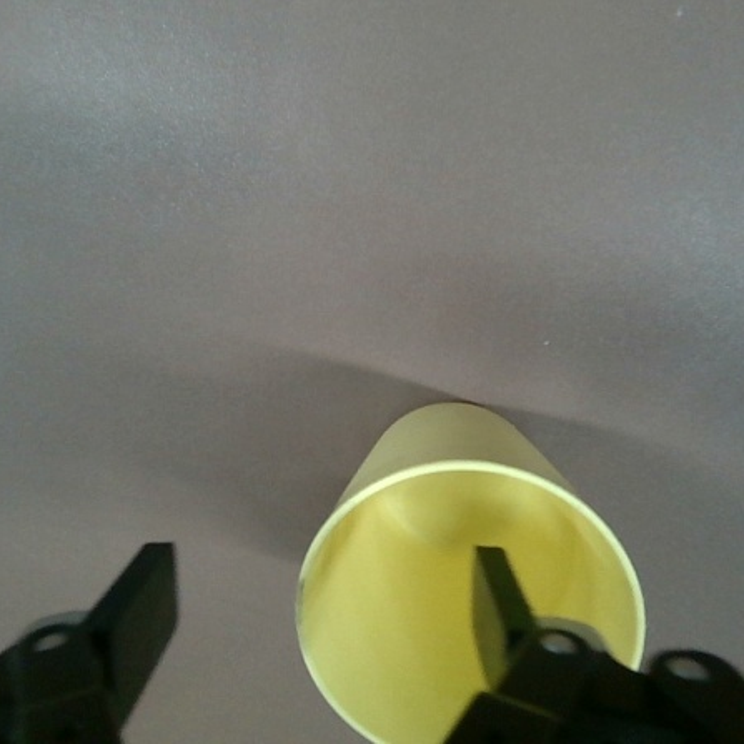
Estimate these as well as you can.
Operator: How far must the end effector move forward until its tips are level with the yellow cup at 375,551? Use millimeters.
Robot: 39 millimeters
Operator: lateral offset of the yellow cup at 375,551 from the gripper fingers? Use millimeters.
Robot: Right 14 millimeters
